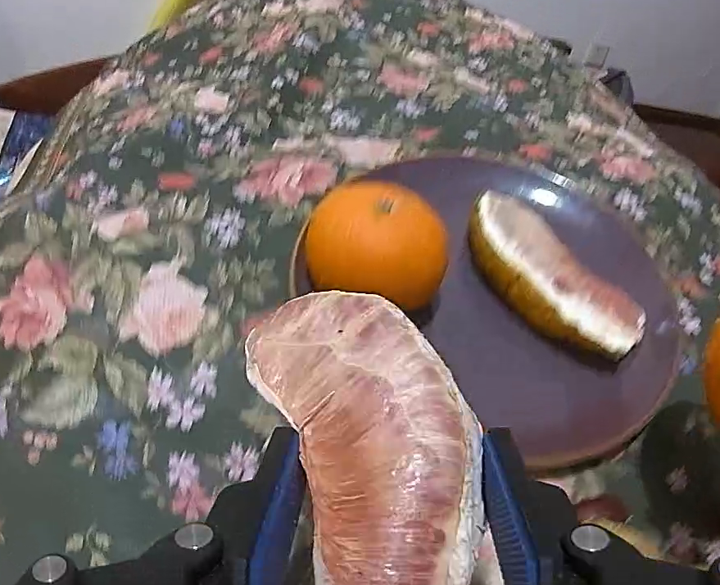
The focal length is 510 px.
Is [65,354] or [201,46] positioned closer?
[65,354]

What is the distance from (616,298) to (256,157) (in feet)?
0.823

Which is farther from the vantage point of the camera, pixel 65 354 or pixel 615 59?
pixel 615 59

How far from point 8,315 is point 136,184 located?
4.95 inches

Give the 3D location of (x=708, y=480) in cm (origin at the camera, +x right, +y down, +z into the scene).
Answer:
(15.6, 8.4, 17.5)

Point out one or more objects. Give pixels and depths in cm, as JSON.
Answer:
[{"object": "purple plate", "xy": [559, 393], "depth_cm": 20.7}, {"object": "pomelo wedge", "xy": [559, 287], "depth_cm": 22.1}, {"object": "peeled pomelo segment", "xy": [387, 483], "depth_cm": 10.1}, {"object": "floral cloth", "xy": [83, 295], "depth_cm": 21.4}]

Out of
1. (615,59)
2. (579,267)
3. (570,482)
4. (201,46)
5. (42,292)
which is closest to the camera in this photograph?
(570,482)

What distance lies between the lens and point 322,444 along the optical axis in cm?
11.2

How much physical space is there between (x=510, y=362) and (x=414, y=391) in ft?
0.398

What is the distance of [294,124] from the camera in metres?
0.393

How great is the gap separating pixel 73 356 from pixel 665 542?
0.855 ft

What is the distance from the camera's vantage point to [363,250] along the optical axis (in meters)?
0.203

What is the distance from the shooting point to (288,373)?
12.6 cm

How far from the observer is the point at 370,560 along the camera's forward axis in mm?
94

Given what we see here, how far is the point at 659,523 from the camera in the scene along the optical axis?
16.3 centimetres

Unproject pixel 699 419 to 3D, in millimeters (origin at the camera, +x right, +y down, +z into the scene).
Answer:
(162, 60, 196)

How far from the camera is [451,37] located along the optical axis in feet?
1.748

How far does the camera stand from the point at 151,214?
259 millimetres
